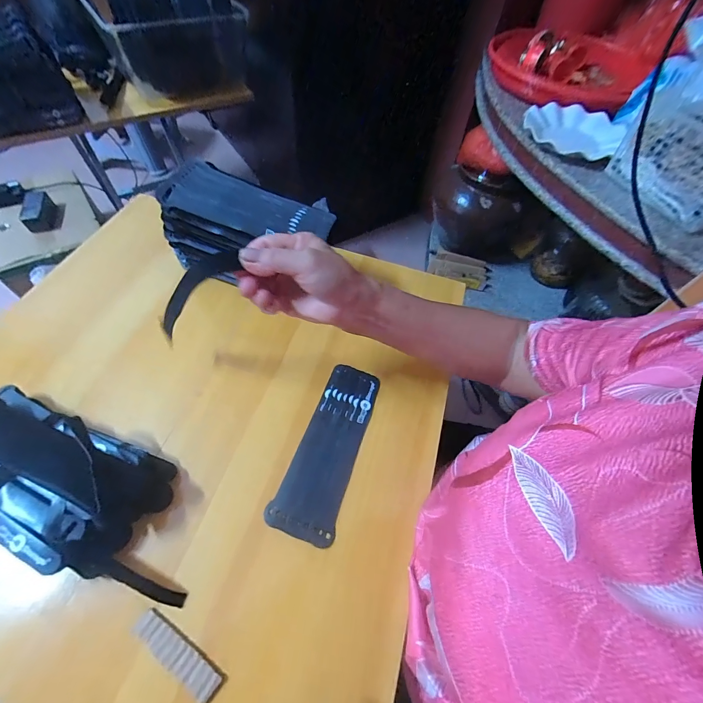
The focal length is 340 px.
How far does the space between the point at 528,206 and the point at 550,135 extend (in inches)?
16.83

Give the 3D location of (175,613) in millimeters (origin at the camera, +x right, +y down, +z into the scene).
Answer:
(-156, 233, 303)

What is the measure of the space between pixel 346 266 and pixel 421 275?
29.7 cm

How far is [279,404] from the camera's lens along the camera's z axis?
42.2cm

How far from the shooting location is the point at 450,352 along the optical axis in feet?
1.16

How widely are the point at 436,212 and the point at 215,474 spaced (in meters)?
1.02

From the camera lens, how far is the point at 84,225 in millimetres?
1023

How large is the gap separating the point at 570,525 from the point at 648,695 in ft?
0.24

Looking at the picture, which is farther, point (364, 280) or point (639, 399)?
point (364, 280)

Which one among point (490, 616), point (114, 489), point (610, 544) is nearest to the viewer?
point (610, 544)

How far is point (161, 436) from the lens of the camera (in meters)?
0.39

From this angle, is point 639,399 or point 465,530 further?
point 465,530

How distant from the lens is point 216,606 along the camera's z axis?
0.31 metres

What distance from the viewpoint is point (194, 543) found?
33.6cm

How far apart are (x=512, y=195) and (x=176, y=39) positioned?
3.084 feet

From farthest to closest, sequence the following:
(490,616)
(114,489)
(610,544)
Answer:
(114,489) > (490,616) > (610,544)

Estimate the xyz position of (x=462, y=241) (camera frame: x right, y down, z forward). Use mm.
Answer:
(373, -368, 1145)

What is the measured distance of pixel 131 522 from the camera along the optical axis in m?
0.33

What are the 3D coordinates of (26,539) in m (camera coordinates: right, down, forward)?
(-0.283, 0.164, 0.297)

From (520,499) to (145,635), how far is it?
32.8cm

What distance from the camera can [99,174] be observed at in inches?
41.58

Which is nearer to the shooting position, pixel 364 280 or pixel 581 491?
pixel 581 491

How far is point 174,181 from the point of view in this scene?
1.335 feet
